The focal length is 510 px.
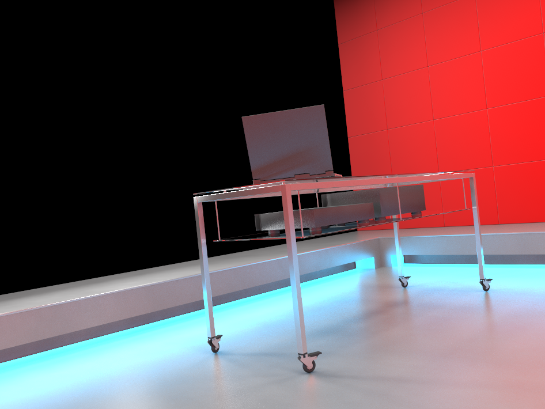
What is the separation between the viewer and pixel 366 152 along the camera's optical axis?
529cm

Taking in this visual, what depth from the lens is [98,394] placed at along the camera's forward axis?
1820 millimetres

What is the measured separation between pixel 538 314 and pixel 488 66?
2.74 metres

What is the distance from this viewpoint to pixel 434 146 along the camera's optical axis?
475 cm

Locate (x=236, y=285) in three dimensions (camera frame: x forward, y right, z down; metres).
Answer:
(3.19, -0.22, 0.50)

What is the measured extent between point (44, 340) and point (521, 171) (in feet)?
12.2

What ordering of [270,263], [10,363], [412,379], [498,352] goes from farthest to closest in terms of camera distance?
1. [270,263]
2. [10,363]
3. [498,352]
4. [412,379]

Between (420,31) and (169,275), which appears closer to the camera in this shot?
(169,275)

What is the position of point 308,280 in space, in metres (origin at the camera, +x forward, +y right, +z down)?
(3.95, 0.28, 0.59)

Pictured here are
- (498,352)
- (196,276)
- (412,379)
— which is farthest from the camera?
(196,276)

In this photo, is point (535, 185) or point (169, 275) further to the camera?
point (535, 185)

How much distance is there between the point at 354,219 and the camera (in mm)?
2312

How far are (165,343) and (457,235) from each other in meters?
2.38

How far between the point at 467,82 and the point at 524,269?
1.84 metres

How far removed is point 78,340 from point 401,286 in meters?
1.96

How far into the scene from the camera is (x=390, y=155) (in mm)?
5097

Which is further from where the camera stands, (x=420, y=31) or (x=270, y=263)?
(x=420, y=31)

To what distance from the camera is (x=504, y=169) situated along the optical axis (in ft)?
14.2

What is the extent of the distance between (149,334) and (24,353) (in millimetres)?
593

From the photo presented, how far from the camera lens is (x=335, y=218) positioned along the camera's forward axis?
222 cm

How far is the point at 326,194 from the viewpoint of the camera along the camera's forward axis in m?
2.70

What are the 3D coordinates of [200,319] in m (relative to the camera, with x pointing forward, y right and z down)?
(2.91, -0.41, 0.66)

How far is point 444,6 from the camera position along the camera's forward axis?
181 inches
